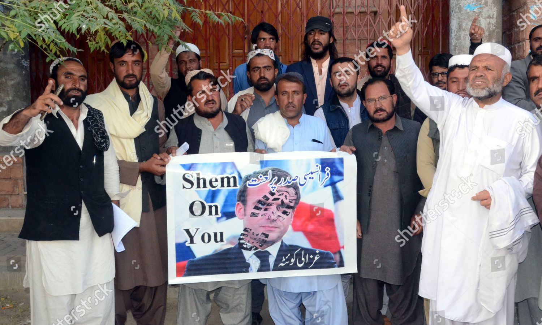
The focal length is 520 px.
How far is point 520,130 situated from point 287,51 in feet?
12.4

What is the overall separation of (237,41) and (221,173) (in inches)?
125

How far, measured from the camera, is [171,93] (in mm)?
5133

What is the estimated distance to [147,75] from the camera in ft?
21.2

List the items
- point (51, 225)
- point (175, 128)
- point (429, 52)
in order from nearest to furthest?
point (51, 225) → point (175, 128) → point (429, 52)

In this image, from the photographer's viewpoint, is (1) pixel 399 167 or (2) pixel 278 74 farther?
(2) pixel 278 74

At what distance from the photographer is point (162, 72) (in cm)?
503

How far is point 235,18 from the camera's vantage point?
14.4 feet

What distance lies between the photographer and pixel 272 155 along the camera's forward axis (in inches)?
154

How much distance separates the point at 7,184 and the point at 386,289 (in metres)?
4.88

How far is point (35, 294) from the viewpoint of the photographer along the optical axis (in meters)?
3.63

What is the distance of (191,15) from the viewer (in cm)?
427

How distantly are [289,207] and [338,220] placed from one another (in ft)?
1.29

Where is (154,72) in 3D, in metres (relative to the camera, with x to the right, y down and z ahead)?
(-1.12, -0.87, 5.00)

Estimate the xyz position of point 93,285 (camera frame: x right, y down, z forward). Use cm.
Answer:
(-127, 87, 371)

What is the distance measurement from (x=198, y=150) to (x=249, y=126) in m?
0.65

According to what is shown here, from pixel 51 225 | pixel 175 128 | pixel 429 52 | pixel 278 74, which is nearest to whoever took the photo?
pixel 51 225

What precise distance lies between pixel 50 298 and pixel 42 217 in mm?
578

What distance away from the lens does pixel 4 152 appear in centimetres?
642

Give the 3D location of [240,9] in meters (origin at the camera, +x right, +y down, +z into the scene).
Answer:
(-0.38, -1.87, 6.38)

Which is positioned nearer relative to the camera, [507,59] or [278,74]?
[507,59]

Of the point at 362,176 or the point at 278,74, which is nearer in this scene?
the point at 362,176

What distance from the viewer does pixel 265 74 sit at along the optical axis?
4.66 meters
